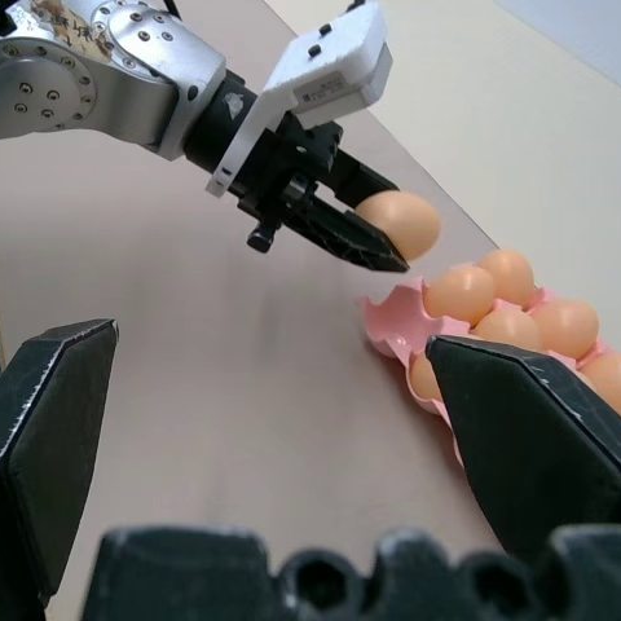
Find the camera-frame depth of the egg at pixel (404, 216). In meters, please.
0.288 meters.
